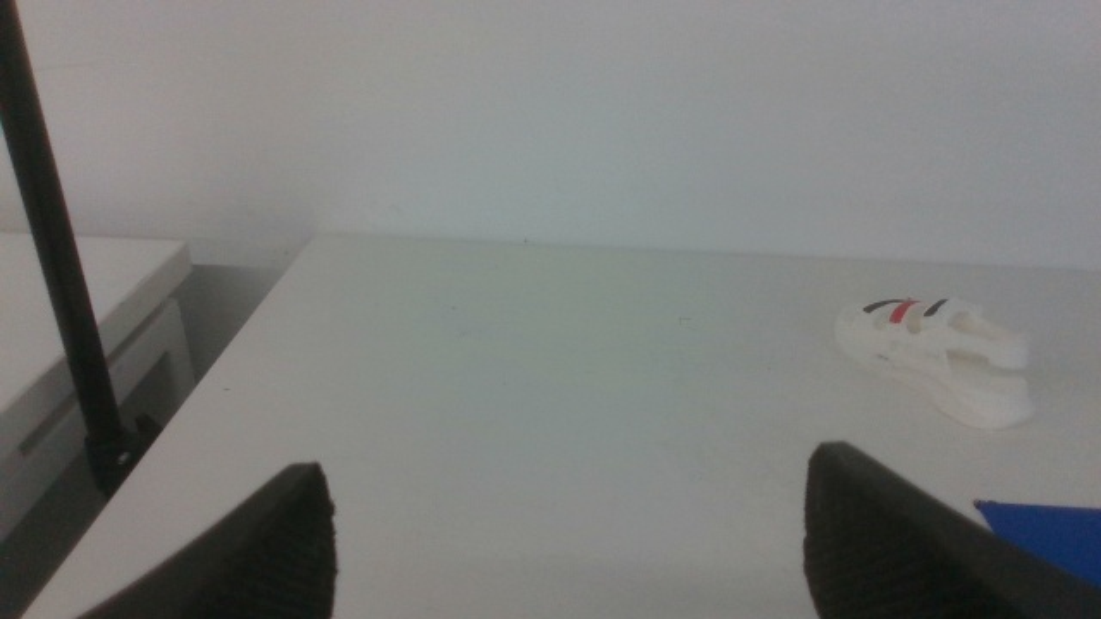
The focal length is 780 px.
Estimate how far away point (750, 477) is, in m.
0.404
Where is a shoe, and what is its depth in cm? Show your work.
Location: (938, 351)
Opposite edges: (919, 393), (969, 305)
Apparent size = √((969 - 919)² + (393 - 305)²) = 101 px
True size ≈ 6.0 cm
Distance from the camera = focal length · true size / apparent size = 780 · 6.0 / 101 = 46.3 cm
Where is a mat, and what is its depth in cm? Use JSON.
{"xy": [1053, 533], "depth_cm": 37.1}
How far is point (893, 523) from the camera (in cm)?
9.2
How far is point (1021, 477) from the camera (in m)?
0.410
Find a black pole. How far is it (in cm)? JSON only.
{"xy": [52, 258], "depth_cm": 42.8}
